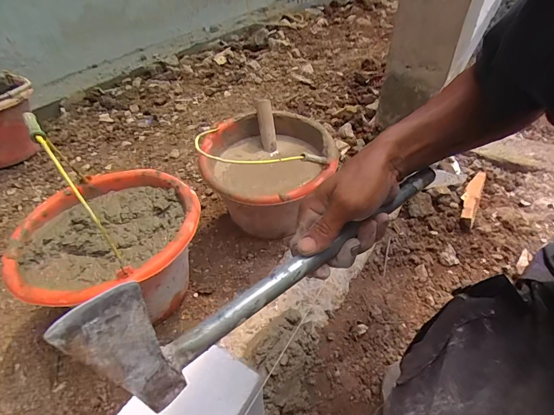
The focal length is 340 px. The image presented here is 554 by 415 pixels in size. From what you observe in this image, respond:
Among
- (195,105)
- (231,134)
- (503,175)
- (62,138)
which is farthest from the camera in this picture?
(195,105)

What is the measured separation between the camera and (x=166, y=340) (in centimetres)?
60.1

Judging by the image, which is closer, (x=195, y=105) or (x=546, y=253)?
(x=546, y=253)

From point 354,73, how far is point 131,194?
3.694 ft

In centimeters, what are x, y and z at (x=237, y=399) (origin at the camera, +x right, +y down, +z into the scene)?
(-3.9, 19.0, 34.0)

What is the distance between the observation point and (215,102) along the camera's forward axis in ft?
4.086

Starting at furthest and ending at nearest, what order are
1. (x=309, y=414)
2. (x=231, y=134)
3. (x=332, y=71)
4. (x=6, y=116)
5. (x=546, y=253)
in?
(x=332, y=71) → (x=6, y=116) → (x=231, y=134) → (x=309, y=414) → (x=546, y=253)

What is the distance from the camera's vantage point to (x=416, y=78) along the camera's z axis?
0.957 meters

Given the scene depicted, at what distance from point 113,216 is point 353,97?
1.007 m

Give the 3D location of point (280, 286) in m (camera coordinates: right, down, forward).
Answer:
(0.003, 0.064, 0.281)

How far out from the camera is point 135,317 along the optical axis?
228 mm

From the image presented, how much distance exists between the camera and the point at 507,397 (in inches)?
9.97

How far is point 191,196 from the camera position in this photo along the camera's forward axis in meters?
0.587

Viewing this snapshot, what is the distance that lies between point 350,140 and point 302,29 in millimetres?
1075

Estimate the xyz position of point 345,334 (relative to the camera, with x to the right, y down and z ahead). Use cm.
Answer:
(12.1, 22.4, 60.6)

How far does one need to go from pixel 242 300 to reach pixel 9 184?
36.68 inches

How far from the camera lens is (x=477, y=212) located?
0.823 meters

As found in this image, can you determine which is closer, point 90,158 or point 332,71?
point 90,158

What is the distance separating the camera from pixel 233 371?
357 mm

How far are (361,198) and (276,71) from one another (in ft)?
4.250

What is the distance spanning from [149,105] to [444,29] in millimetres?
935

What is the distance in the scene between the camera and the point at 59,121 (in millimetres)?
1139
